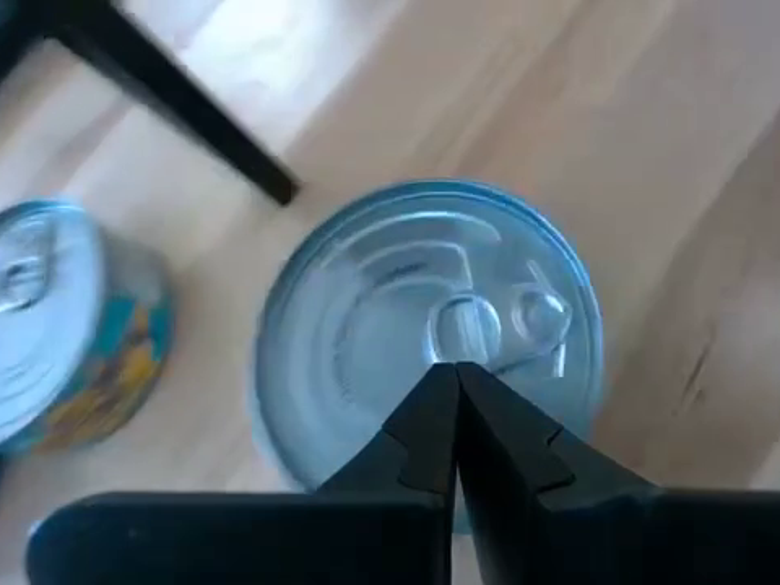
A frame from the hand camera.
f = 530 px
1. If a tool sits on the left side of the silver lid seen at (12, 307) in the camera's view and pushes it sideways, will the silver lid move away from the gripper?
no
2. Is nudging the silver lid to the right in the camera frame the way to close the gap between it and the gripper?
yes
